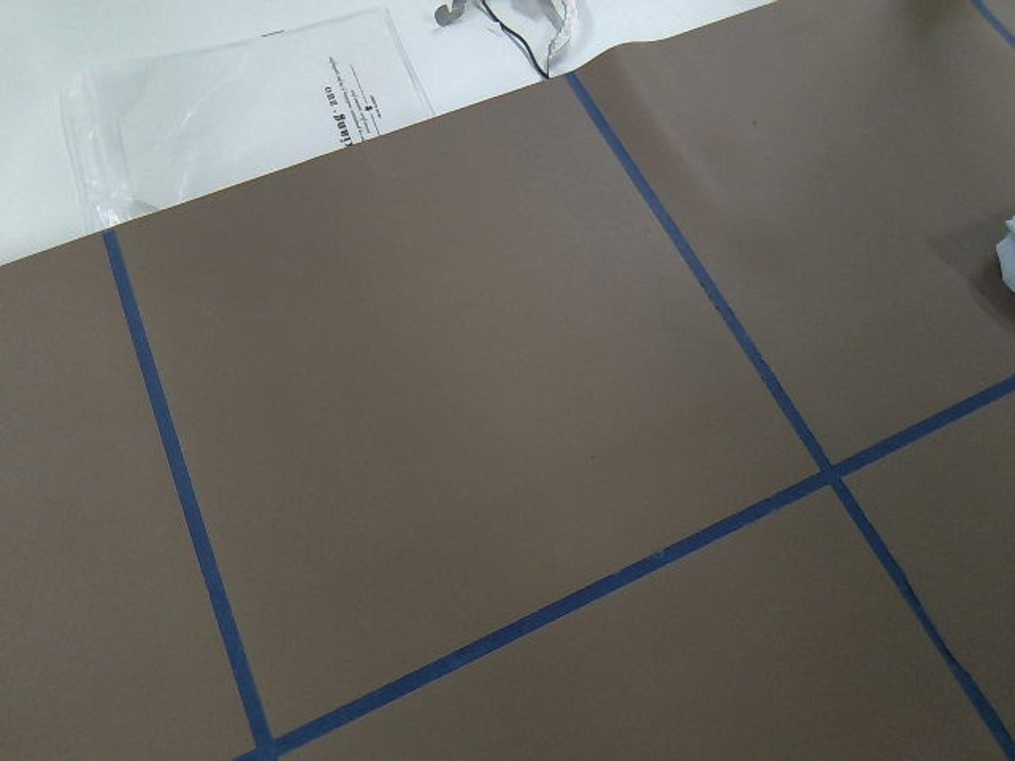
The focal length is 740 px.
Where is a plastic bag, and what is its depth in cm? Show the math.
Pixel: (167, 130)
Opposite edges: (71, 157), (401, 47)
Span in the image = sqrt((401 - 71)^2 + (157 - 47)^2) = 348 px
Real span: about 34.8 cm
Distance from the camera = focal length * real span / span in the image = 740 * 34.8 / 348 = 74.0 cm
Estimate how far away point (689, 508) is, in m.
0.49
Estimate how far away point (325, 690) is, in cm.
44.5
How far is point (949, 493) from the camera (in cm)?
50.3
